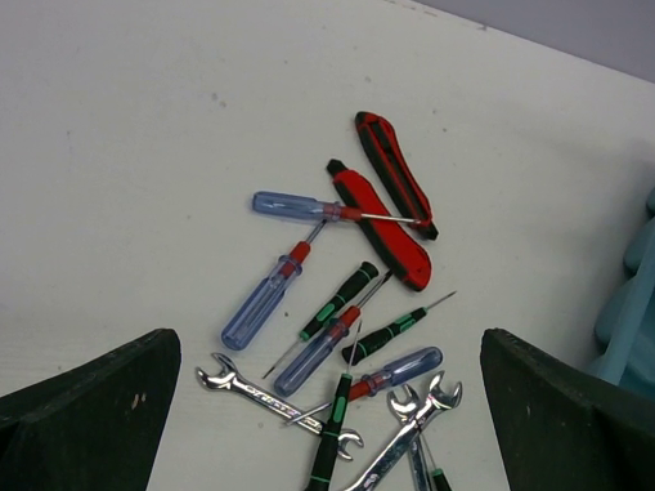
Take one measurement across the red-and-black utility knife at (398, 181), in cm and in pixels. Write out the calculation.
Physical size ≈ 15.3 cm
Edges: (365, 112), (427, 239)
Size in pixels = √((427 - 365)² + (239 - 112)²) = 141 px
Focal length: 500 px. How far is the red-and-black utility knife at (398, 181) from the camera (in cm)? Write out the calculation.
Distance = focal length · physical size / size in pixels = 500 · 15.3 / 141 = 54.3 cm
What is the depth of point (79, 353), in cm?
36.8
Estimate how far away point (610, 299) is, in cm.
56.6
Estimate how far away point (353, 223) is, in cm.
49.7
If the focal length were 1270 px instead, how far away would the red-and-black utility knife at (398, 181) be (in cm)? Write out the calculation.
Distance = focal length · physical size / size in pixels = 1270 · 15.3 / 141 = 137.8 cm
